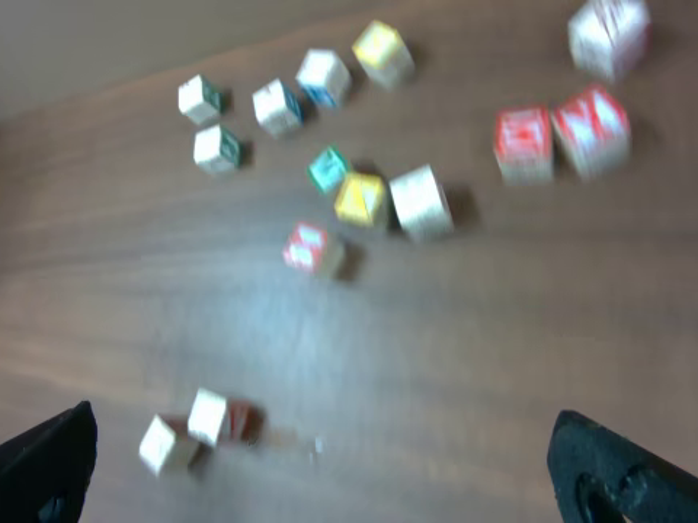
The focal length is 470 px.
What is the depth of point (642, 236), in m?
0.268
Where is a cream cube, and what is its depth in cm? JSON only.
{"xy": [610, 26], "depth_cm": 28.2}
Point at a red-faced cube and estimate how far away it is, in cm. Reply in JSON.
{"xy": [591, 121], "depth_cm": 27.2}
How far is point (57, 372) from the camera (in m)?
0.492
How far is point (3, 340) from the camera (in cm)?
56.1
